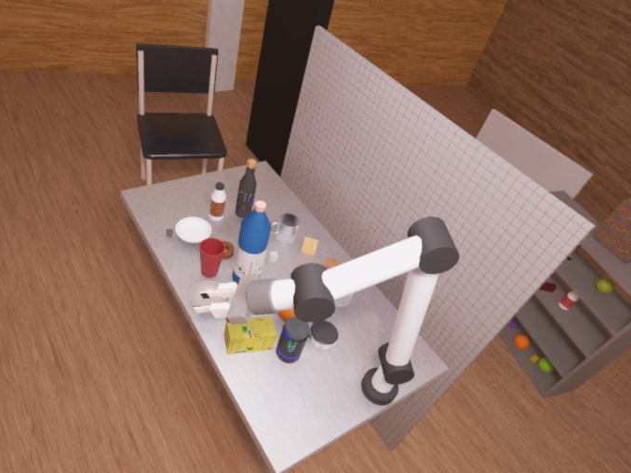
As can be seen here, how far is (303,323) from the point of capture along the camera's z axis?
1233 millimetres

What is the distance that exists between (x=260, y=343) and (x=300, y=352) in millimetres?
111

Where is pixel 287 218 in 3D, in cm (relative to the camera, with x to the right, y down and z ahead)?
(-9.9, -6.5, 163.8)

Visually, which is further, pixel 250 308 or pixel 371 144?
pixel 371 144

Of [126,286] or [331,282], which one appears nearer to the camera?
[331,282]

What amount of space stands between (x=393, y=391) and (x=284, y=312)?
36.7cm

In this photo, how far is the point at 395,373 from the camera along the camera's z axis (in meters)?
1.162

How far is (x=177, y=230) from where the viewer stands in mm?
1521

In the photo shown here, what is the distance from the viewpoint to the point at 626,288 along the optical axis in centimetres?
196.7

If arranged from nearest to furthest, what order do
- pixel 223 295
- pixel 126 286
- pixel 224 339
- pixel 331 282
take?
pixel 331 282
pixel 223 295
pixel 224 339
pixel 126 286

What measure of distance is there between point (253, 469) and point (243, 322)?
118.8 cm

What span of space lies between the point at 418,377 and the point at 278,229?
0.659 metres

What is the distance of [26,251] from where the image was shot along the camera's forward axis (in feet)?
7.324

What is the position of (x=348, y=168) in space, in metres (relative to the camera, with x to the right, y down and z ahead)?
(0.121, -0.251, 1.711)

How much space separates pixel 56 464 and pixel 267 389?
1.000 m

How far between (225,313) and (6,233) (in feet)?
6.543

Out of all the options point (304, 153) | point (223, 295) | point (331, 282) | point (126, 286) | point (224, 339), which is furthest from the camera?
point (126, 286)

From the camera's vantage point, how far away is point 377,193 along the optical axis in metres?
1.627

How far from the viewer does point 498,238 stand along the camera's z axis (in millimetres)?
1295

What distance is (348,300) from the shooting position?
1473mm

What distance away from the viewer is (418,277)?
93.0 cm

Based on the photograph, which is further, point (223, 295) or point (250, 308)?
point (223, 295)

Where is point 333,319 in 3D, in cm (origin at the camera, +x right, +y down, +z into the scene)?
(5.6, 25.8, 143.7)
